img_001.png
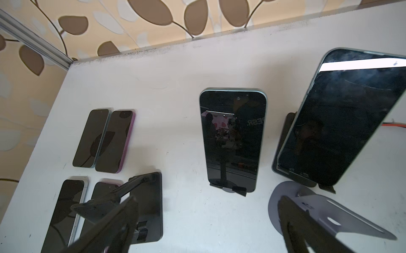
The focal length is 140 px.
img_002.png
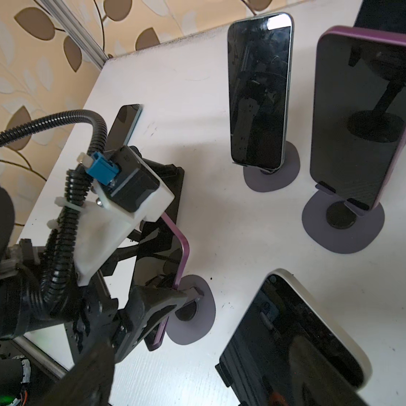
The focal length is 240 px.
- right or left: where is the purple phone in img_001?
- Left
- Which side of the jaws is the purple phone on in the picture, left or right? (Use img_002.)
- Right
